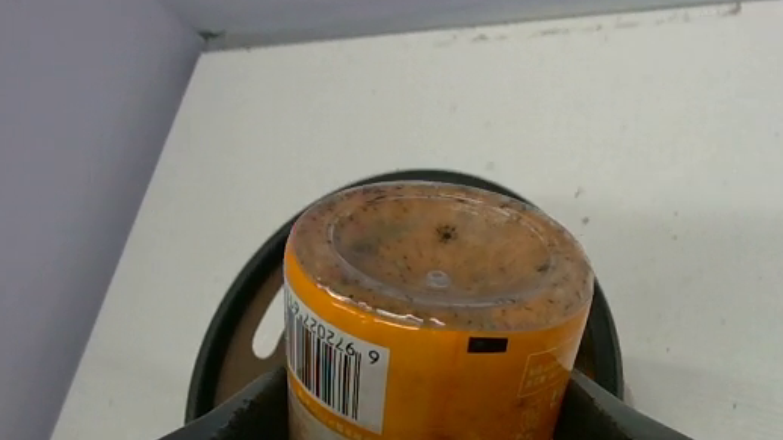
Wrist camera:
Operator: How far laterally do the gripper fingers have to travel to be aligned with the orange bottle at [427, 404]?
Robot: 1 millimeter right
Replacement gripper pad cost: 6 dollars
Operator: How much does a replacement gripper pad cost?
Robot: 6 dollars
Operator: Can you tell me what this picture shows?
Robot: An upside-down container with an orange label and a barcode is held by a dark gripper above a round, dark-rimmed object on a whitish surface.
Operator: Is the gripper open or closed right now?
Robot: It is closed around the container with the orange label.
